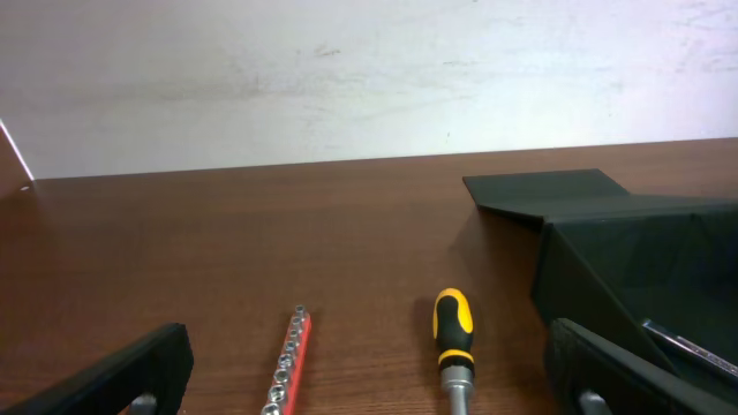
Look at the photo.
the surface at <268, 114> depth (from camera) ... 57.6 cm.
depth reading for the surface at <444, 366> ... 25.9 cm.
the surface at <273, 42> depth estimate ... 52.5 cm.
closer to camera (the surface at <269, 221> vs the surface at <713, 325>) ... The surface at <713, 325>.
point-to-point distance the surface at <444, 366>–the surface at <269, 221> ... 29.1 cm.
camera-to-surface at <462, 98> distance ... 58.1 cm.
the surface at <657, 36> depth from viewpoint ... 54.6 cm.
